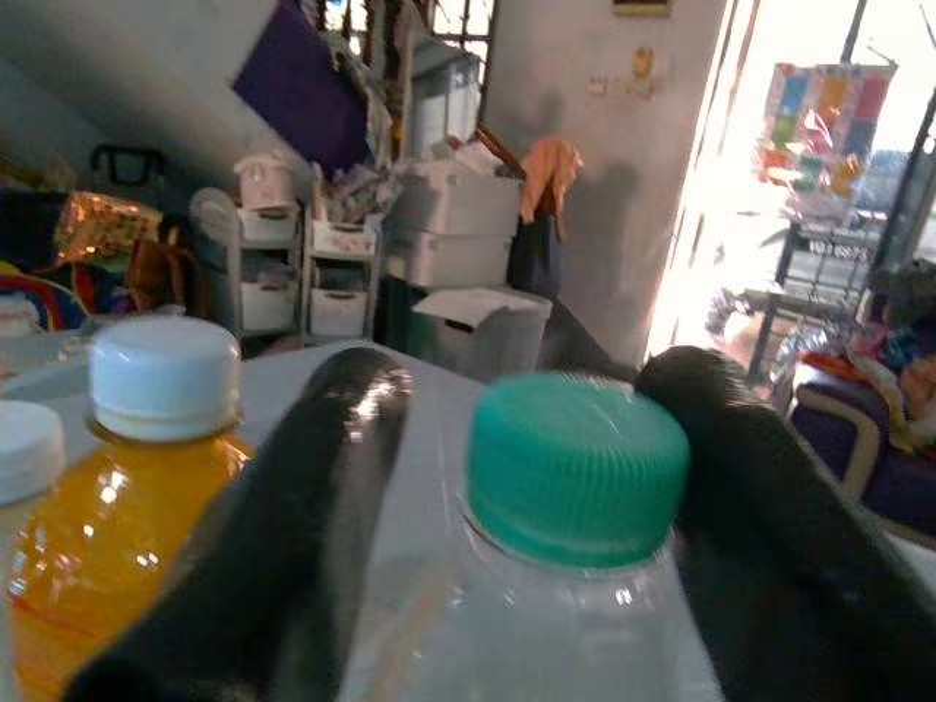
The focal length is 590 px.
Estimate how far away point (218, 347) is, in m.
0.13
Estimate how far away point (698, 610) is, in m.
0.08
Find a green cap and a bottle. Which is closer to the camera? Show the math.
Green cap: pixel (576, 459), depth ≈ 7.6 cm
Bottle: pixel (95, 549), depth ≈ 13.1 cm
Comparison: 7.6 < 13.1
Closer: green cap
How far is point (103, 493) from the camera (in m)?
0.13
